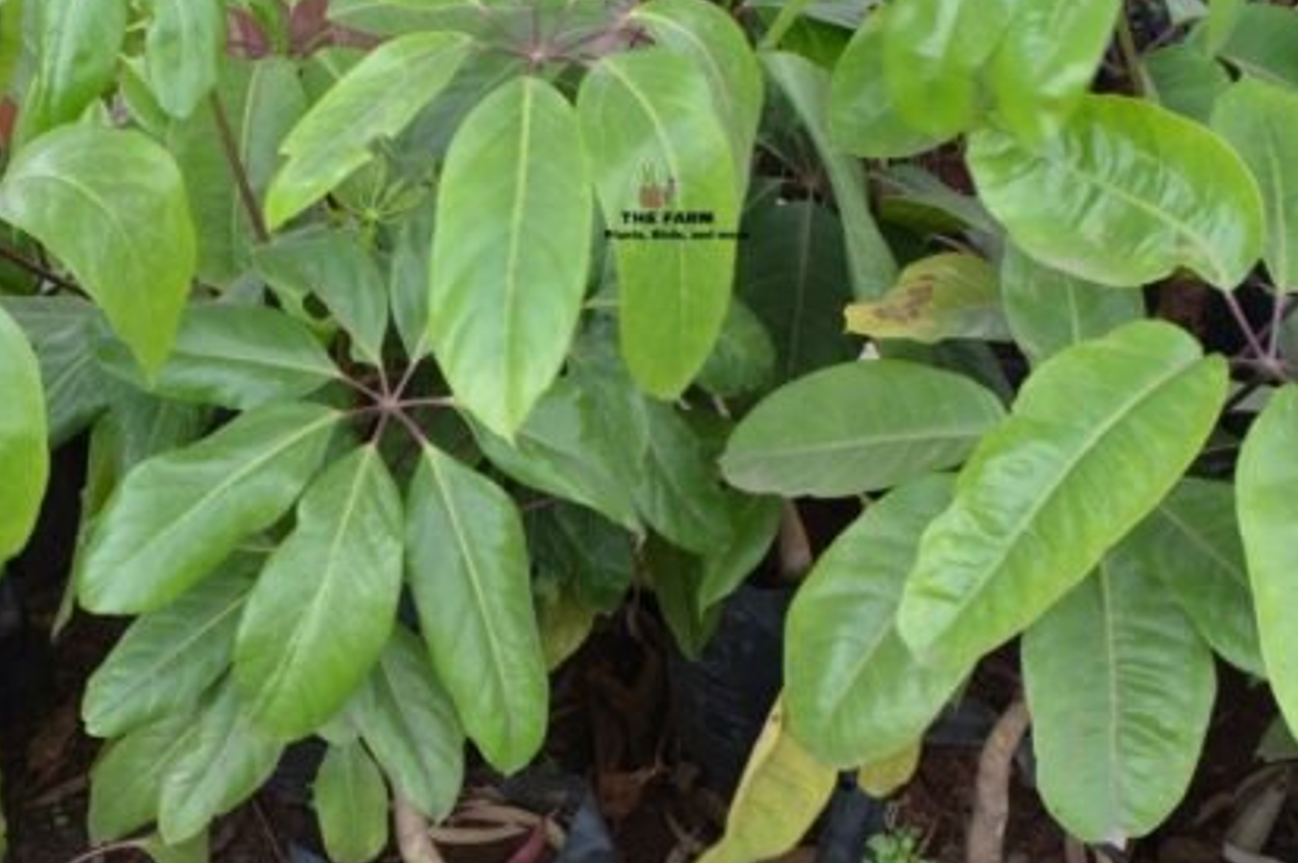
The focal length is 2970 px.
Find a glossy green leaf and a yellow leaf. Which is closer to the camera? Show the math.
Glossy green leaf: at (508, 250), depth ≈ 123.8 cm
Yellow leaf: at (767, 807), depth ≈ 164.9 cm
Compare the depths: 123.8 < 164.9
Answer: glossy green leaf
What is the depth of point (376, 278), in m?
1.433
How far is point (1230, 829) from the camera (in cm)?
201.6
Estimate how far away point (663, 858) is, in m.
2.115
